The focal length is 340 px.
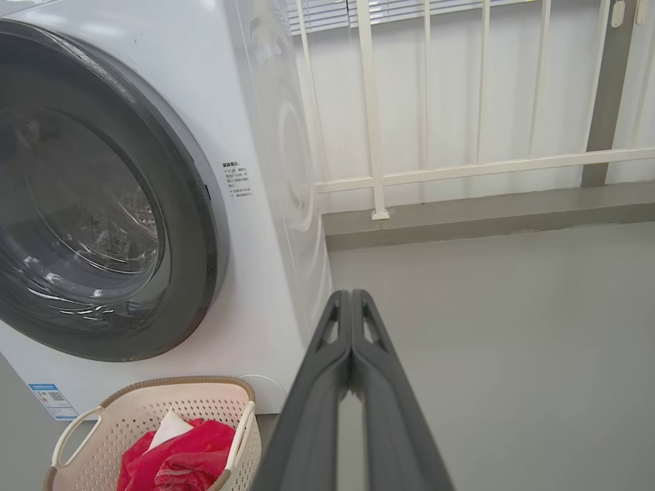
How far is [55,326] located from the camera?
0.537 metres

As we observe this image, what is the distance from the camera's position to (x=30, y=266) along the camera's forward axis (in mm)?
539

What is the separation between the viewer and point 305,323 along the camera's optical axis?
573mm

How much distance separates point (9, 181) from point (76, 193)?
107 millimetres

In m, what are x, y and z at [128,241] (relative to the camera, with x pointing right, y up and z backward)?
(-0.322, 0.007, -0.541)

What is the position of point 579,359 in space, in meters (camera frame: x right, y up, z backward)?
(0.501, -0.229, -0.639)

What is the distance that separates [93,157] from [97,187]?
0.053 metres

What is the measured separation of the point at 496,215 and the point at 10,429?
4.977 ft

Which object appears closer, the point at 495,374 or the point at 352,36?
the point at 495,374

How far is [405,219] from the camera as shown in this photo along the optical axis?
4.257ft

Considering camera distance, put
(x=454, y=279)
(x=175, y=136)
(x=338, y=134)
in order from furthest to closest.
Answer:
(x=338, y=134) > (x=454, y=279) > (x=175, y=136)

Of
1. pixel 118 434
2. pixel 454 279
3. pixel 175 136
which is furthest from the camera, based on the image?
pixel 454 279

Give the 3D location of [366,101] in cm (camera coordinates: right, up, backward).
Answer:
(13.2, 49.8, -114.4)

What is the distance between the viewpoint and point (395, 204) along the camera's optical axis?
55.89 inches

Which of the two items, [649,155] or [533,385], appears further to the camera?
[649,155]

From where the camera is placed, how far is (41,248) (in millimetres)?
558

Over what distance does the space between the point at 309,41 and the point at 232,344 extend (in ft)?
3.445

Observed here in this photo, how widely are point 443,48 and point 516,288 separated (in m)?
0.839

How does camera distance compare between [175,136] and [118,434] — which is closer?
[175,136]

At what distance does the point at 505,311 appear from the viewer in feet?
2.671

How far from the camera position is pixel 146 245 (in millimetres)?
535

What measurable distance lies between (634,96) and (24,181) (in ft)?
5.544

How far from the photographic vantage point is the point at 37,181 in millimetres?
514
